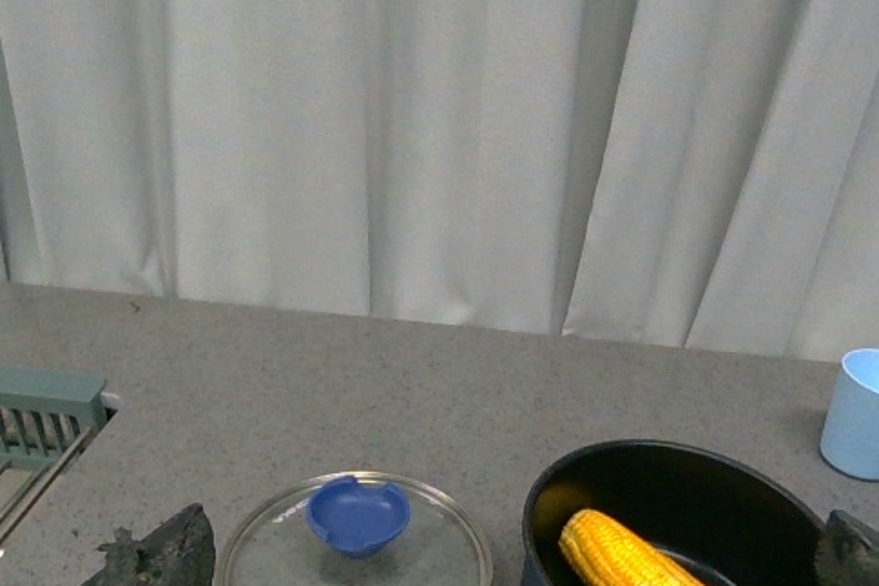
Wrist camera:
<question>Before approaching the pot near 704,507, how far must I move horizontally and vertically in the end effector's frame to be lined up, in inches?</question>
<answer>right: 6.0 and down: 8.5</answer>
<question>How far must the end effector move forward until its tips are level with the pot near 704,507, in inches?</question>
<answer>10.9</answer>
